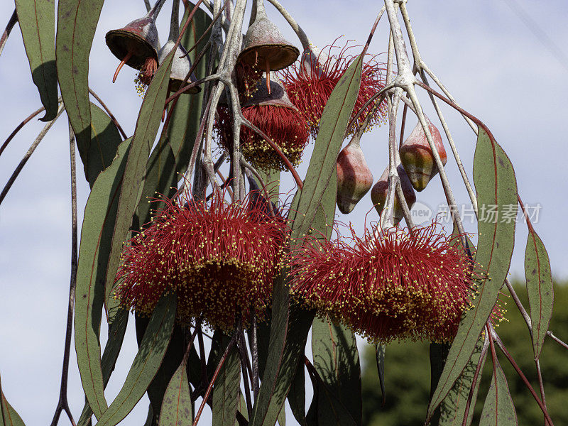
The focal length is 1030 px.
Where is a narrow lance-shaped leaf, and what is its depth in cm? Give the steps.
Location: (486, 254)
Edges: (429, 418), (499, 145)
Size in the image = √((499 − 429)² + (418 − 145)²) = 282 px
Physical size ≈ 7.7 cm
Distance from the camera = focal length × physical size / size in the image = 1030 × 7.7 / 282 = 28.1 cm
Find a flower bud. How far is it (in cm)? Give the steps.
Location: (352, 176)
Edges: (348, 212), (356, 135)
Size in the image = √((356 − 348)² + (212 − 135)²) = 77 px
Physical size ≈ 2.6 cm
Distance from the camera = focal length × physical size / size in the image = 1030 × 2.6 / 77 = 34.8 cm
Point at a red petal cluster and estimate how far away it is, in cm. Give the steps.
Location: (388, 284)
Edges: (293, 275), (472, 290)
Size in the image = √((472 − 293)² + (290 − 275)²) = 180 px
Physical size ≈ 4.9 cm
Distance from the camera = focal length × physical size / size in the image = 1030 × 4.9 / 180 = 28.0 cm
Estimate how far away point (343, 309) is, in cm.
28.4
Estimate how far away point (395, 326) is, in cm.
29.8
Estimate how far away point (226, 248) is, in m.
0.277
